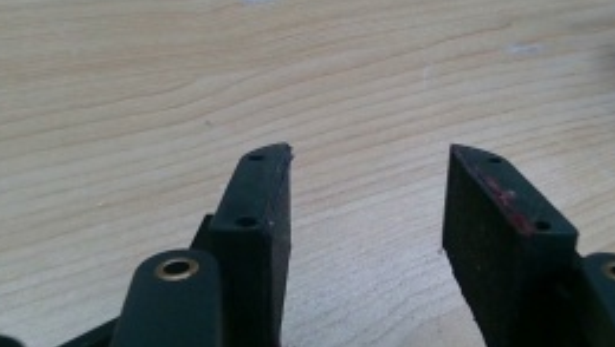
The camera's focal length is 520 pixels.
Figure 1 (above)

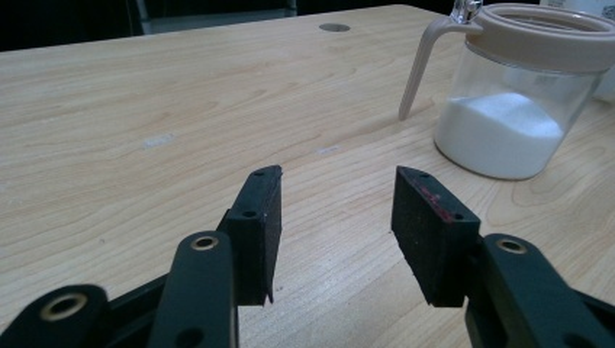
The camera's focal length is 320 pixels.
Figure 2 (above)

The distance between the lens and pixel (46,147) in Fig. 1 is 6.8 in.
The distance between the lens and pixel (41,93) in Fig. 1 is 7.5 in.
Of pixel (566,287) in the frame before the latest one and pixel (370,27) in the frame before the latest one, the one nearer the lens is pixel (566,287) in the frame before the latest one.
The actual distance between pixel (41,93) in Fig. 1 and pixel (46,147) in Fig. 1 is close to 1.2 in.
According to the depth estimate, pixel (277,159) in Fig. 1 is 3.7 in from the camera.
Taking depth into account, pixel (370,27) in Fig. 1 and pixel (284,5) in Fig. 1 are 1.7 in apart.
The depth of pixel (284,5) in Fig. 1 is 9.6 in.
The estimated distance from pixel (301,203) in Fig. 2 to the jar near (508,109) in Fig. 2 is 5.4 in.
